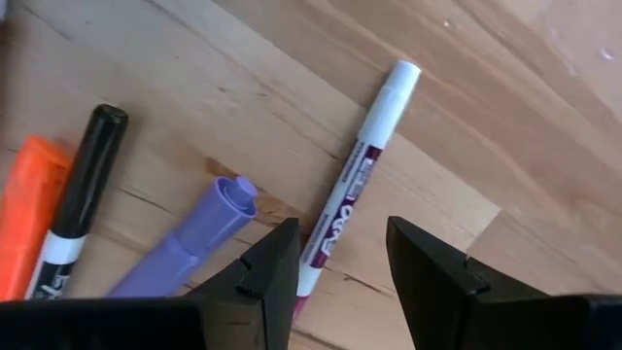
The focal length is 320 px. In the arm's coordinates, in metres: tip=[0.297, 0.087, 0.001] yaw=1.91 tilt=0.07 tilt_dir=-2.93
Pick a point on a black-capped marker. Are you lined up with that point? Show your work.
Black-capped marker: at (84, 190)
Where the gripper would land: (343, 229)
Offset right in the image ≈ -0.085 m
Offset up in the image ≈ 0.015 m
Image right, in the arm's axes = (cos(yaw), sin(yaw)) = (cos(1.91), sin(1.91)) = (-0.333, 0.943)
Image up, in the arm's axes = (-sin(yaw), cos(yaw)) = (-0.943, -0.333)
Move = offset right · image right + offset up · image up = -0.085 · (-0.333, 0.943) + 0.015 · (-0.943, -0.333) = (0.014, -0.085) m
Target = tip + move = (0.297, 0.087) + (0.014, -0.085) = (0.311, 0.002) m
Distance to move = √(0.014² + (-0.085)²) = 0.086 m
Lined up (within 0.02 m)? 0.086 ≥ 0.02, so no
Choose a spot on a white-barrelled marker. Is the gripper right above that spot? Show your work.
White-barrelled marker: at (352, 187)
Where the gripper would land: (343, 229)
Offset right in the image ≈ 0.003 m
Offset up in the image ≈ 0.015 m
Image right, in the arm's axes = (cos(yaw), sin(yaw)) = (cos(1.91), sin(1.91)) = (-0.333, 0.943)
Image up, in the arm's axes = (-sin(yaw), cos(yaw)) = (-0.943, -0.333)
Move = offset right · image right + offset up · image up = 0.003 · (-0.333, 0.943) + 0.015 · (-0.943, -0.333) = (-0.015, -0.002) m
Target = tip + move = (0.297, 0.087) + (-0.015, -0.002) = (0.282, 0.085) m
Distance to move = √((-0.015)² + (-0.002)²) = 0.015 m
Lined up (within 0.02 m)? 0.015 < 0.02, so yes
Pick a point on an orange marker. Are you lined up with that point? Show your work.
Orange marker: at (20, 210)
Where the gripper would land: (343, 229)
Offset right in the image ≈ -0.107 m
Offset up in the image ≈ 0.008 m
Image right, in the arm's axes = (cos(yaw), sin(yaw)) = (cos(1.91), sin(1.91)) = (-0.333, 0.943)
Image up, in the arm's axes = (-sin(yaw), cos(yaw)) = (-0.943, -0.333)
Move = offset right · image right + offset up · image up = -0.107 · (-0.333, 0.943) + 0.008 · (-0.943, -0.333) = (0.028, -0.104) m
Target = tip + move = (0.297, 0.087) + (0.028, -0.104) = (0.325, -0.017) m
Distance to move = √(0.028² + (-0.104)²) = 0.108 m
Lined up (within 0.02 m)? 0.108 ≥ 0.02, so no
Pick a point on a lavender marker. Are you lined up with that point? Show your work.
Lavender marker: at (190, 241)
Where the gripper would land: (343, 229)
Offset right in the image ≈ -0.050 m
Offset up in the image ≈ -0.001 m
Image right, in the arm's axes = (cos(yaw), sin(yaw)) = (cos(1.91), sin(1.91)) = (-0.333, 0.943)
Image up, in the arm's axes = (-sin(yaw), cos(yaw)) = (-0.943, -0.333)
Move = offset right · image right + offset up · image up = -0.050 · (-0.333, 0.943) + (-0.001) · (-0.943, -0.333) = (0.018, -0.047) m
Target = tip + move = (0.297, 0.087) + (0.018, -0.047) = (0.315, 0.040) m
Distance to move = √(0.018² + (-0.047)²) = 0.050 m
Lined up (within 0.02 m)? 0.050 ≥ 0.02, so no
